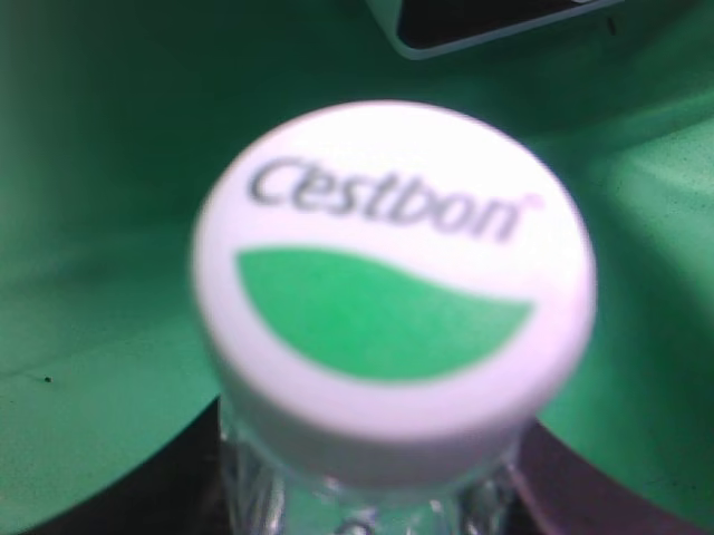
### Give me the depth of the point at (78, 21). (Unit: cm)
The point at (78, 21) sits about 44.7 centimeters away.

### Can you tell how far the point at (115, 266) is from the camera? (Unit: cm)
The depth is 36.7 centimeters.

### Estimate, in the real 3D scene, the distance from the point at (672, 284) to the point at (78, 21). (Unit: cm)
Somewhere around 49.7 centimeters.

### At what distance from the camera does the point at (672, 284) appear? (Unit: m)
The depth is 0.394 meters.

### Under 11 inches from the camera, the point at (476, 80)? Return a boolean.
False

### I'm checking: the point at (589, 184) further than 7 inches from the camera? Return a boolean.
True

